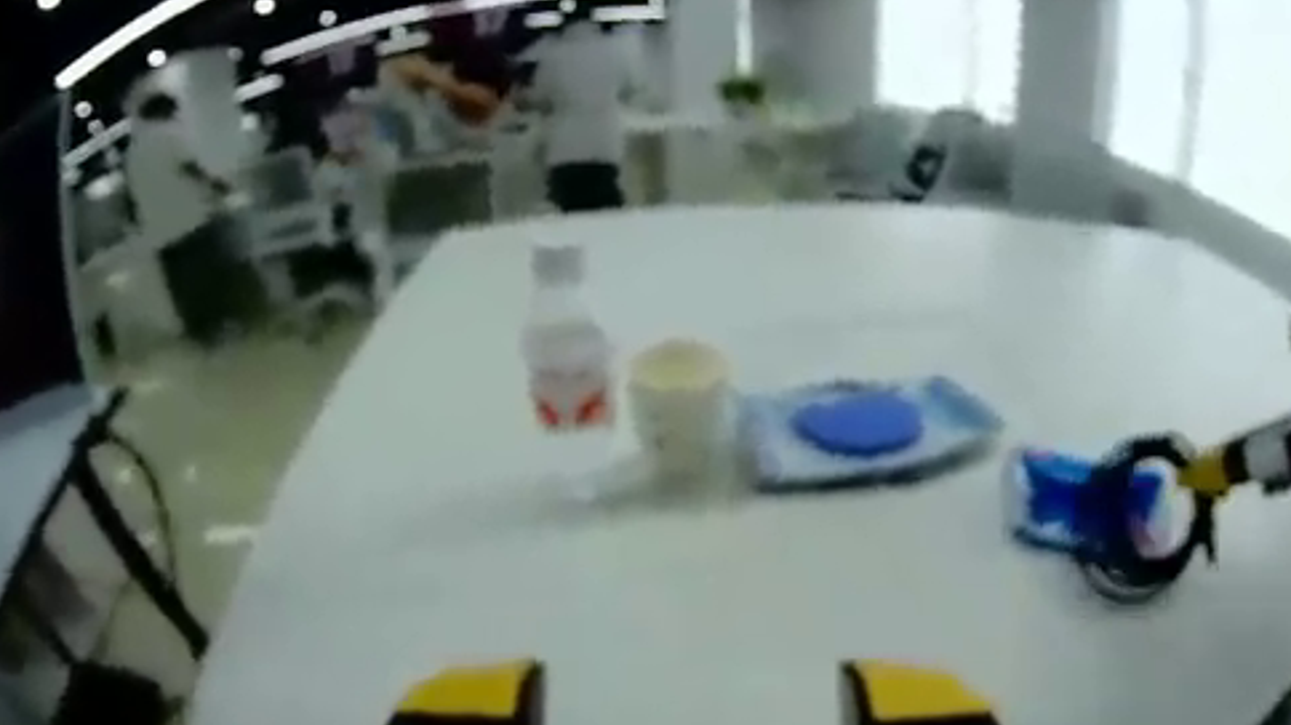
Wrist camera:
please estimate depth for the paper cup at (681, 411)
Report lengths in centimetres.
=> 35.8
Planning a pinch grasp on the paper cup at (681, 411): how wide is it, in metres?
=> 0.063
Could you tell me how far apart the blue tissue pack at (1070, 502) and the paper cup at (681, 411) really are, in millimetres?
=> 285
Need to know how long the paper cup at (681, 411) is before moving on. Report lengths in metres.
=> 0.095
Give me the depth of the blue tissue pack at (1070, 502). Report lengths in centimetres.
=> 33.6
